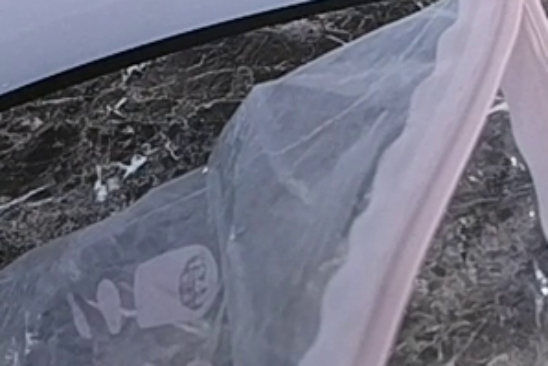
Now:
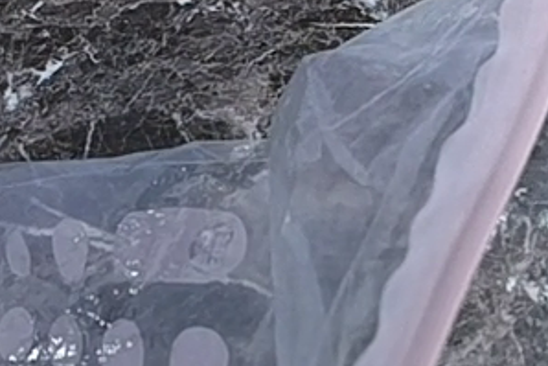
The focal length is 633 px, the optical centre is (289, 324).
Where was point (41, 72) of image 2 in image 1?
[127, 166]
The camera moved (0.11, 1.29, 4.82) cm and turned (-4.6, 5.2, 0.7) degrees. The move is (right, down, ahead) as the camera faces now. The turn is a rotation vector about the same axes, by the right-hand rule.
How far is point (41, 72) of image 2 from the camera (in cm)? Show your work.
Match in image 1: (127, 166)
Lens distortion: too large to triangulate
Estimated depth ≈ 32.7 cm
